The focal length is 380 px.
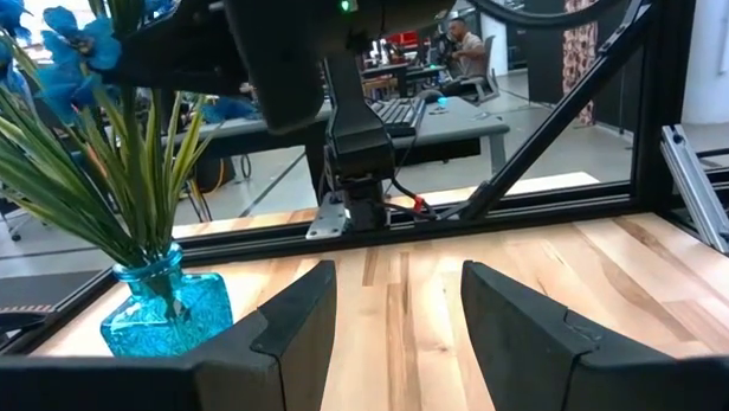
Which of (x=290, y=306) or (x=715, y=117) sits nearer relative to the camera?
(x=290, y=306)

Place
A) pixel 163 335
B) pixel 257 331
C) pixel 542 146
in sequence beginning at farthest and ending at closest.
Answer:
pixel 542 146, pixel 163 335, pixel 257 331

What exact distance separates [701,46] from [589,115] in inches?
41.13

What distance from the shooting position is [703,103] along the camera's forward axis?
3352 mm

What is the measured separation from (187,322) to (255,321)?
246 mm

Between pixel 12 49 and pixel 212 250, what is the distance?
0.38 m

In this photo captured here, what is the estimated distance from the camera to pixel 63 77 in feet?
0.64

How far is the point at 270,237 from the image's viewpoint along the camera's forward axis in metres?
0.57

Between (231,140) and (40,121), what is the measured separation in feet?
2.07

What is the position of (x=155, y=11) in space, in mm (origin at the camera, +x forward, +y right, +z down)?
(203, -111, -103)

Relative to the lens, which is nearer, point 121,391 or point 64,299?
point 121,391

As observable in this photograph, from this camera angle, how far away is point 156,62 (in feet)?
0.63

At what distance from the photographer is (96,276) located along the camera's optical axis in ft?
1.73

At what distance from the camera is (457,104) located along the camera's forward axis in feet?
3.78

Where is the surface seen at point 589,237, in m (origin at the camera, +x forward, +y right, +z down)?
(0.443, 0.263, 0.037)

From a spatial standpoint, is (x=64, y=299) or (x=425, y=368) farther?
(x=64, y=299)

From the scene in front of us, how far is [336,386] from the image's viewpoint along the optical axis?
11.70 inches

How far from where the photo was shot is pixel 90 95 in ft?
0.66

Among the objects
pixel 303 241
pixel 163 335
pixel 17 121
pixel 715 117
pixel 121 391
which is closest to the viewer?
pixel 121 391

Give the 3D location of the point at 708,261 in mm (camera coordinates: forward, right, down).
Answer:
(368, 335, 54)

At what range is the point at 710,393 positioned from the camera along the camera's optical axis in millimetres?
37

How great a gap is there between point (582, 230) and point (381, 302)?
266mm

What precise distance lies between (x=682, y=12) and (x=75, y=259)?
354.4 cm
